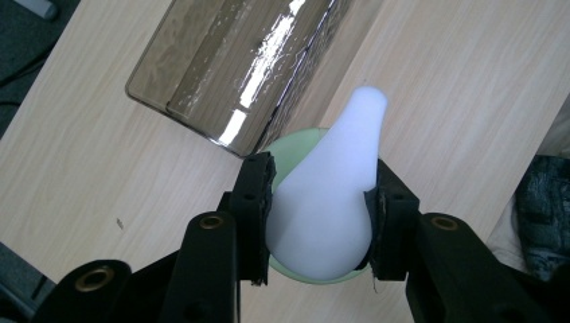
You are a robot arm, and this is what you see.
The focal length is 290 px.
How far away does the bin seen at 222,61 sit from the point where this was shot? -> Roughly 36.8 cm.
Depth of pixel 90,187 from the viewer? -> Roughly 38.1 cm.
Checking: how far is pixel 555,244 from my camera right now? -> Roughly 28.7 cm.
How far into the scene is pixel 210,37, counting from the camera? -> Roughly 37.1 cm.
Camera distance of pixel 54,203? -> Roughly 38.6 cm.
